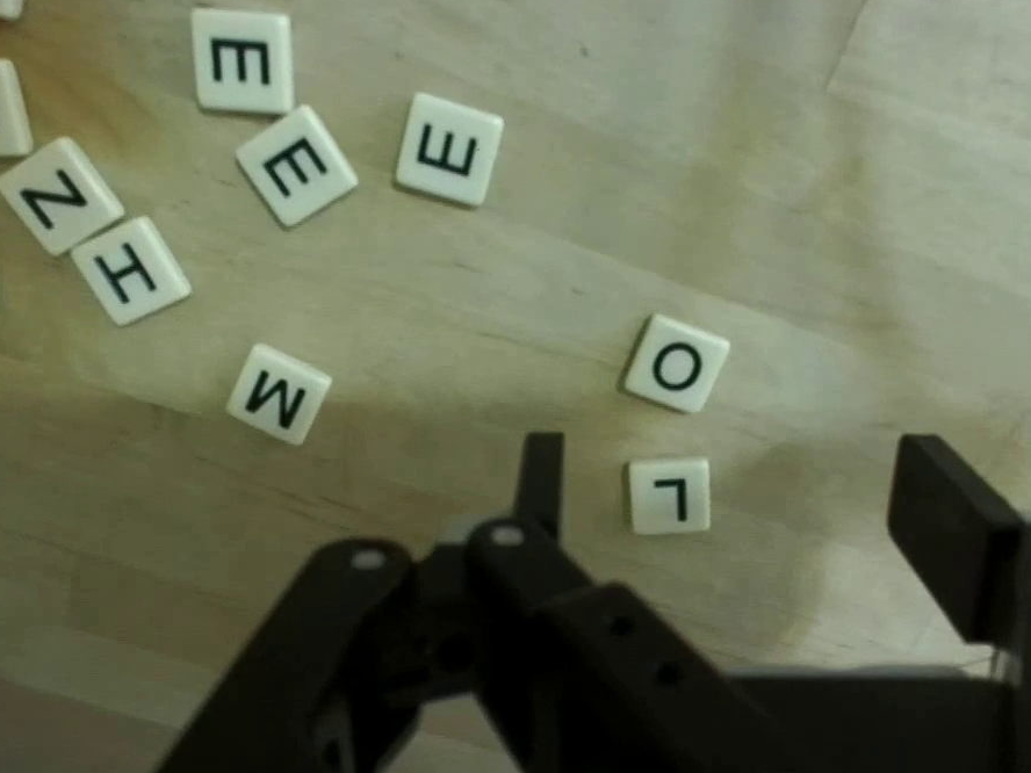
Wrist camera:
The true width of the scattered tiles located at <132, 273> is 2.0 cm.
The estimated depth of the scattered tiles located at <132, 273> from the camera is 18.3 cm.
